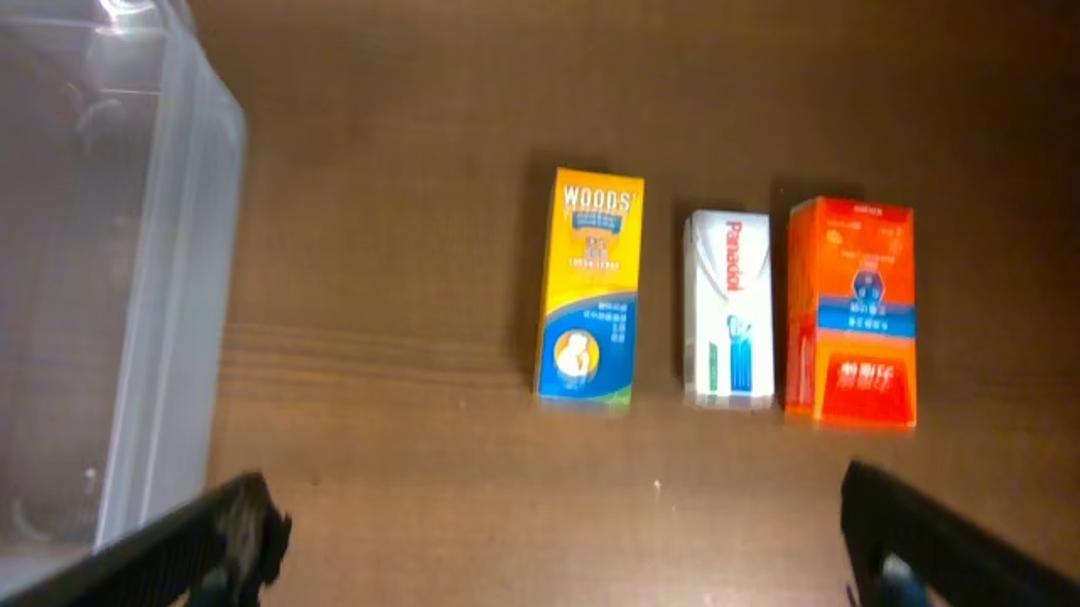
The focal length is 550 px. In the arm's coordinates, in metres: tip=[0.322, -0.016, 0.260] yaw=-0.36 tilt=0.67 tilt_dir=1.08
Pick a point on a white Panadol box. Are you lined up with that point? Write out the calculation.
White Panadol box: at (726, 238)
Where the gripper would land if lowered vertically: (495, 450)
Error right in the image ~ 0.150 m
Error up in the image ~ 0.138 m
Image right, in the arm's axes = (cos(yaw), sin(yaw)) = (cos(-0.36), sin(-0.36)) = (0.936, -0.352)
Image up, in the arm's axes = (-sin(yaw), cos(yaw)) = (0.352, 0.936)
Move = error right * image right + error up * image up = 0.150 * (0.936, -0.352) + 0.138 * (0.352, 0.936) = (0.189, 0.076) m
New position = tip + move = (0.322, -0.016) + (0.189, 0.076) = (0.511, 0.060) m
Distance to move = sqrt(0.189**2 + 0.076**2) = 0.204 m
Lined up (within 0.02 m)? 0.204 >= 0.02, so no
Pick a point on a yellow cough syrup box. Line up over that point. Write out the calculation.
Yellow cough syrup box: at (594, 226)
Where the gripper would land if lowered vertically: (495, 450)
Error right in the image ~ 0.058 m
Error up in the image ~ 0.135 m
Image right, in the arm's axes = (cos(yaw), sin(yaw)) = (cos(-0.36), sin(-0.36)) = (0.936, -0.352)
Image up, in the arm's axes = (-sin(yaw), cos(yaw)) = (0.352, 0.936)
Move = error right * image right + error up * image up = 0.058 * (0.936, -0.352) + 0.135 * (0.352, 0.936) = (0.102, 0.106) m
New position = tip + move = (0.322, -0.016) + (0.102, 0.106) = (0.424, 0.090) m
Distance to move = sqrt(0.102**2 + 0.106**2) = 0.147 m
Lined up to begin with (within 0.02 m)? 0.147 >= 0.02, so no
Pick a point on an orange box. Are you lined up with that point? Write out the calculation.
Orange box: at (849, 235)
Where the gripper would land if lowered vertically: (495, 450)
Error right in the image ~ 0.228 m
Error up in the image ~ 0.137 m
Image right, in the arm's axes = (cos(yaw), sin(yaw)) = (cos(-0.36), sin(-0.36)) = (0.936, -0.352)
Image up, in the arm's axes = (-sin(yaw), cos(yaw)) = (0.352, 0.936)
Move = error right * image right + error up * image up = 0.228 * (0.936, -0.352) + 0.137 * (0.352, 0.936) = (0.262, 0.048) m
New position = tip + move = (0.322, -0.016) + (0.262, 0.048) = (0.584, 0.032) m
Distance to move = sqrt(0.262**2 + 0.048**2) = 0.266 m
Lined up (within 0.02 m)? 0.266 >= 0.02, so no
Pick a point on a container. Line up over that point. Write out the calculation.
Container: at (122, 117)
Where the gripper would land if lowered vertically: (495, 450)
Error right in the image ~ -0.257 m
Error up in the image ~ 0.216 m
Image right, in the arm's axes = (cos(yaw), sin(yaw)) = (cos(-0.36), sin(-0.36)) = (0.936, -0.352)
Image up, in the arm's axes = (-sin(yaw), cos(yaw)) = (0.352, 0.936)
Move = error right * image right + error up * image up = -0.257 * (0.936, -0.352) + 0.216 * (0.352, 0.936) = (-0.165, 0.293) m
New position = tip + move = (0.322, -0.016) + (-0.165, 0.293) = (0.157, 0.277) m
Distance to move = sqrt((-0.165)**2 + 0.293**2) = 0.336 m
Lined up to begin with (within 0.02 m)? 0.336 >= 0.02, so no
